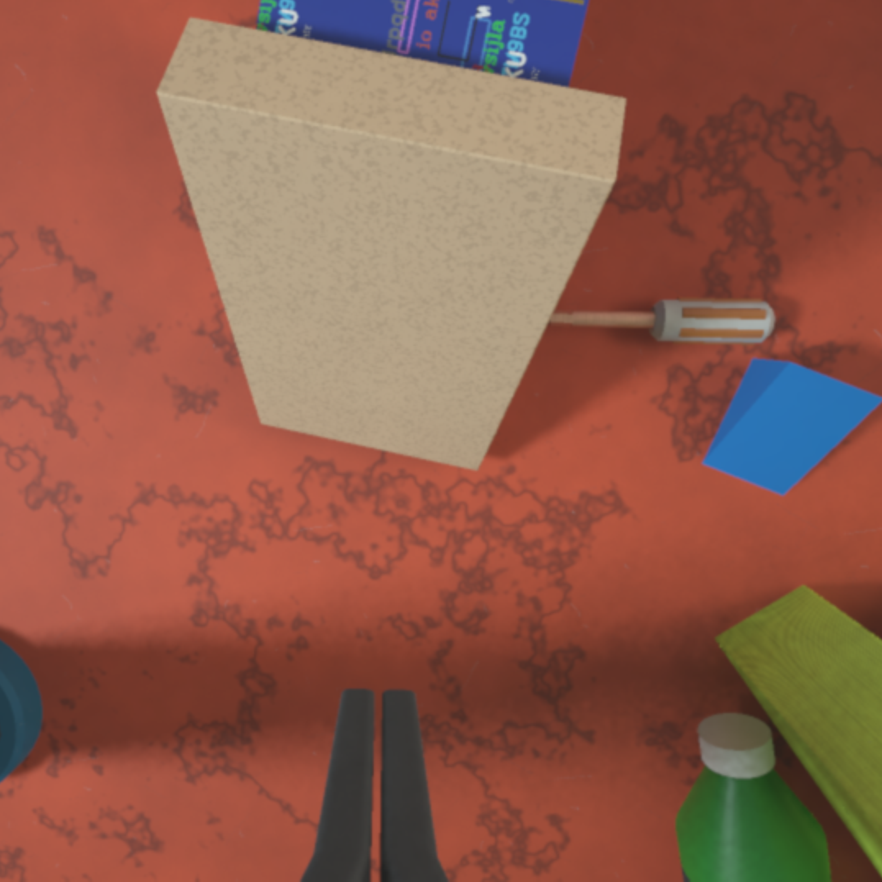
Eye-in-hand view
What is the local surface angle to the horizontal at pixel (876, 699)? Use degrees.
90°.
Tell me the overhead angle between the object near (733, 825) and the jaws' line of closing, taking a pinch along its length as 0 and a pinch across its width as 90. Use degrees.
78°.
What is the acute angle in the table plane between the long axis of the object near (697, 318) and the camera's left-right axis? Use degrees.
2°.
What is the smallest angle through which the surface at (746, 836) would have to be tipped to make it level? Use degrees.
34°.
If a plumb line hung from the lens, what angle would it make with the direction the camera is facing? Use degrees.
9°.
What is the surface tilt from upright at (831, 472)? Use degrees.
90°.
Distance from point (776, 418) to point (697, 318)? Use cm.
5.5 cm.
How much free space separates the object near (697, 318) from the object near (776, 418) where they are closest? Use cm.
0.7 cm.
